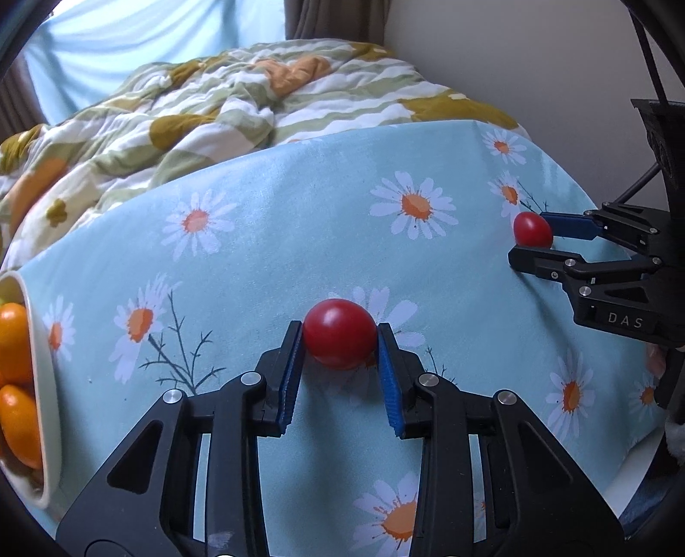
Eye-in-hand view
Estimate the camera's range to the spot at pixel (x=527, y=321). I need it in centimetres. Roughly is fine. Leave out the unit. 14
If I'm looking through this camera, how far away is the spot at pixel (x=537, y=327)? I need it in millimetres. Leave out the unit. 140
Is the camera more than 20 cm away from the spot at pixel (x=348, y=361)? No.
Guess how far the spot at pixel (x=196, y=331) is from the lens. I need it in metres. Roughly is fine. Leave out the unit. 0.12
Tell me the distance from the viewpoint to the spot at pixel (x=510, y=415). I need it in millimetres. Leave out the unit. 57
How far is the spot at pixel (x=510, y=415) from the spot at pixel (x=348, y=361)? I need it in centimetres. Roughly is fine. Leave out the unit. 7
